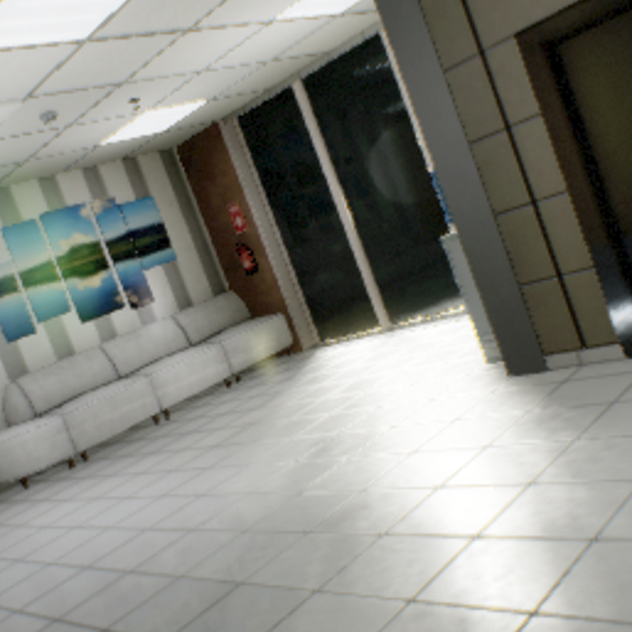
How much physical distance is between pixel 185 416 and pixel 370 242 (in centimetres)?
308

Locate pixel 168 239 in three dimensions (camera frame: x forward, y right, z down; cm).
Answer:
(1067, -209, -104)

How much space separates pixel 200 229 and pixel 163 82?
3.85 m

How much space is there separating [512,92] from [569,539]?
3.02 m

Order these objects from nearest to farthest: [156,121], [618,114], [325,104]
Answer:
1. [618,114]
2. [156,121]
3. [325,104]

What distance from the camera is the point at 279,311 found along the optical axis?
35.6 ft

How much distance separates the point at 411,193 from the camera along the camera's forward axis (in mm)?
9197

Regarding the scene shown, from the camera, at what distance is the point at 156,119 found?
8832 mm

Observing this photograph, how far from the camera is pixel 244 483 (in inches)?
211

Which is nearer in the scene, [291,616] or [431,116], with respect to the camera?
[291,616]

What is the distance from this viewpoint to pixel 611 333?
5225mm

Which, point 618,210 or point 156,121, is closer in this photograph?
point 618,210

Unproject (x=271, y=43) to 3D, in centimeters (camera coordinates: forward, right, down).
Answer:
(766, -48, -263)

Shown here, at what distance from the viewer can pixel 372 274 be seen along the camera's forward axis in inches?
389

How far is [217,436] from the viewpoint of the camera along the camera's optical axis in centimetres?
722

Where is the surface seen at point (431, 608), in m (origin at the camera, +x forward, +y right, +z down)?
(2.92, 0.40, 1.07)

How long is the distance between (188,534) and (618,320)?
2955 mm

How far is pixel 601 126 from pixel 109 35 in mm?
3355

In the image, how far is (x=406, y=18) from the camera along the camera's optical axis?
211 inches

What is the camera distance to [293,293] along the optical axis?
1070 cm

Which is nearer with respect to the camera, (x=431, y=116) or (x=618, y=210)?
(x=618, y=210)

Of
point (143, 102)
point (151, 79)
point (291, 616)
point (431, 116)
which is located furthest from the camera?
point (143, 102)

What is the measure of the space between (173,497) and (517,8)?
393 centimetres
